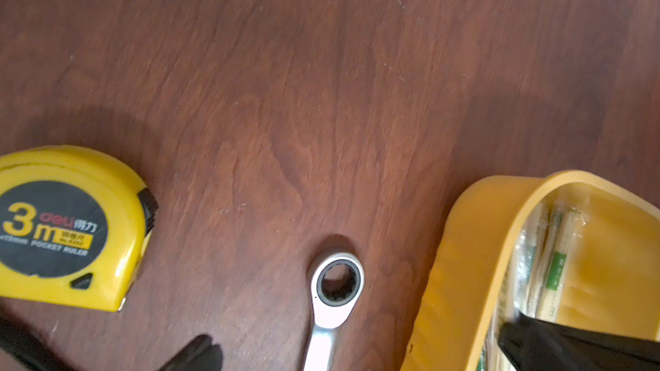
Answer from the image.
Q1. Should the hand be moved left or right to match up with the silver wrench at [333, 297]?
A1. left

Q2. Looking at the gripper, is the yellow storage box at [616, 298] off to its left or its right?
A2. right

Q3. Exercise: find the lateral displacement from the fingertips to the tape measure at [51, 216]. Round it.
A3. left: 12 centimeters

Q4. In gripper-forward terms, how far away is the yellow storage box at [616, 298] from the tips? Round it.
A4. 11 centimeters

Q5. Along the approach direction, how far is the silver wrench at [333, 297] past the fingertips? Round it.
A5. 7 centimeters

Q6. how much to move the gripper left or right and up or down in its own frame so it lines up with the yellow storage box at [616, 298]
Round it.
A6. right: 18 centimeters, then down: 12 centimeters

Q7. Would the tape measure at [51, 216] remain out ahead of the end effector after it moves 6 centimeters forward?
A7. no

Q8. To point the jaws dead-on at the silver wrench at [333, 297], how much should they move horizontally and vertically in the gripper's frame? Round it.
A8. left: 3 centimeters, then down: 6 centimeters

